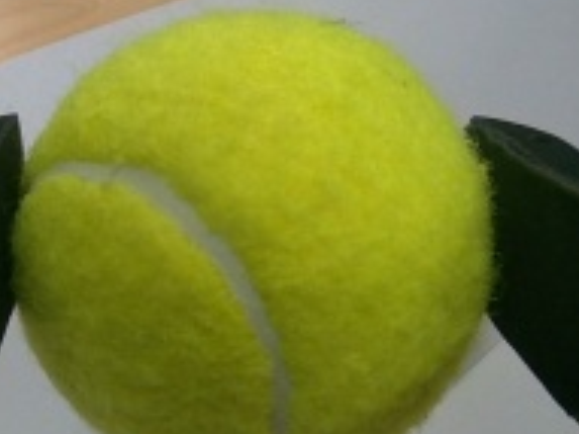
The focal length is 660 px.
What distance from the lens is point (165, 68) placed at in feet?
0.28

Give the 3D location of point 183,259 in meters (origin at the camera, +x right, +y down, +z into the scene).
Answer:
(-0.013, 0.005, 0.077)

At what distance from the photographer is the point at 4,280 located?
9.2cm

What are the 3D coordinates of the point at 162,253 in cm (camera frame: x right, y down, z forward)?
(-1.5, 0.4, 7.7)

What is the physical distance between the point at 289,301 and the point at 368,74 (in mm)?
34

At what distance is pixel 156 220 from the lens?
0.08 metres

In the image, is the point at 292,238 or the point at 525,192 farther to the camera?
the point at 525,192

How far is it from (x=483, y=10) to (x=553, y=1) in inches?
2.57

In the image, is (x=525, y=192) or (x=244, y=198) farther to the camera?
(x=525, y=192)

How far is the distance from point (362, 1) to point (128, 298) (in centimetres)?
45.1

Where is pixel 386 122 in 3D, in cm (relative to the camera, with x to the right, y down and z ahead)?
(1.2, -1.2, 8.7)

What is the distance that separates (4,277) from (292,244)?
4.5 centimetres

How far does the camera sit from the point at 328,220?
0.08 m

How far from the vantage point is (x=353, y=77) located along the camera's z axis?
0.09 m

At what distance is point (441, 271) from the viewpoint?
8.7 centimetres

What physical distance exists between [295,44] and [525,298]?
50mm

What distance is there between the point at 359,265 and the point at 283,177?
14 millimetres

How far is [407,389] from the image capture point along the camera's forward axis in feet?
0.29

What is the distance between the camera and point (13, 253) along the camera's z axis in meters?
0.09

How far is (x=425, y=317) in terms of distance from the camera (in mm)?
86
